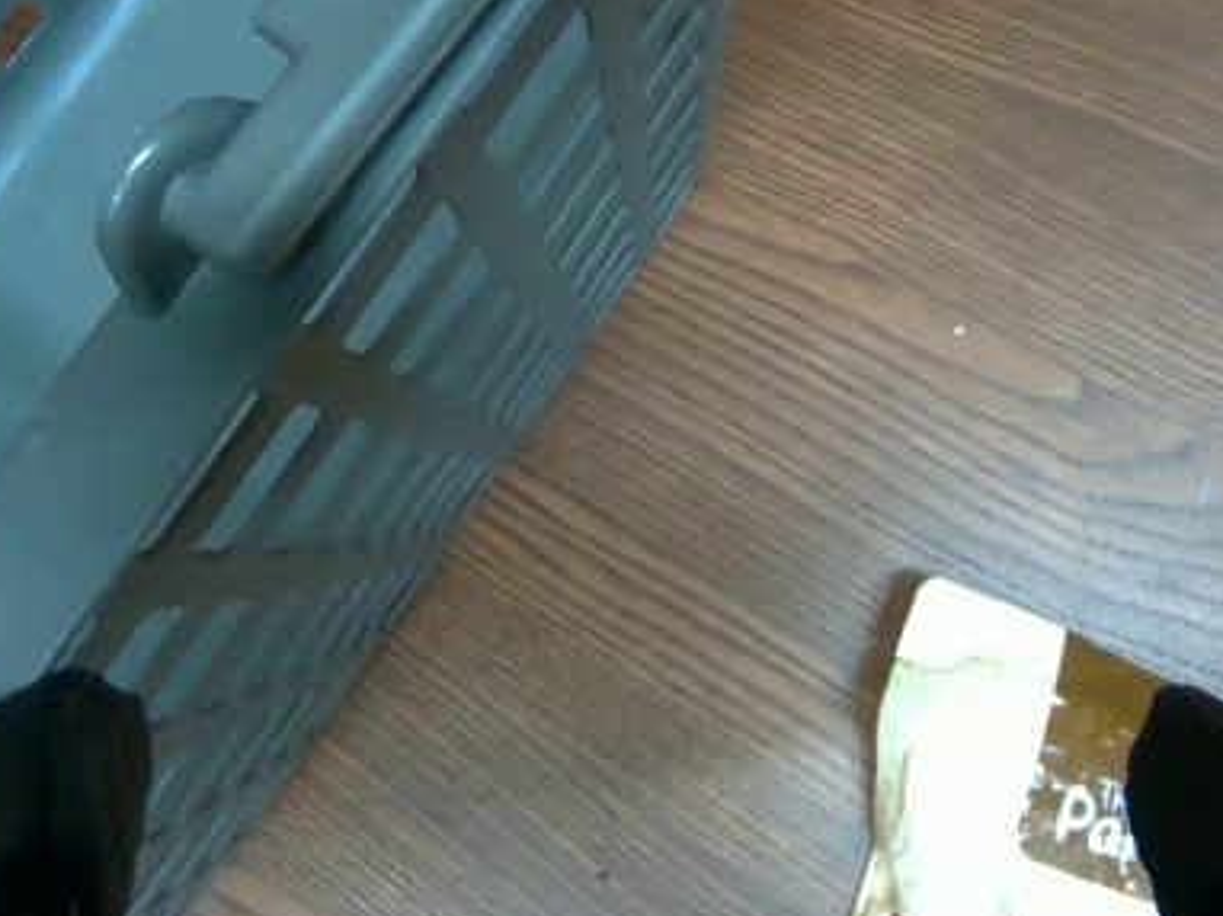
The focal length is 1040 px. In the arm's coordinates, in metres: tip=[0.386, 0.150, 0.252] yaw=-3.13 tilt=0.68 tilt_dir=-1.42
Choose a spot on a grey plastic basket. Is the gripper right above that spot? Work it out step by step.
Grey plastic basket: pixel (196, 312)
Spot straight below the gripper: (706, 633)
Gap right in the image ≈ -0.038 m
Gap up in the image ≈ 0.037 m
Image right, in the arm's axes = (cos(yaw), sin(yaw)) = (cos(-3.13), sin(-3.13)) = (-1.000, -0.012)
Image up, in the arm's axes = (-sin(yaw), cos(yaw)) = (0.012, -1.000)
Move = gap right * image right + gap up * image up = -0.038 * (-1.000, -0.012) + 0.037 * (0.012, -1.000) = (0.038, -0.037) m
New position = tip + move = (0.386, 0.150) + (0.038, -0.037) = (0.424, 0.113) m
Distance to move = sqrt(0.038^2 + (-0.037)^2) = 0.053 m
Lined up (within 0.02 m)? 0.053 >= 0.02, so no
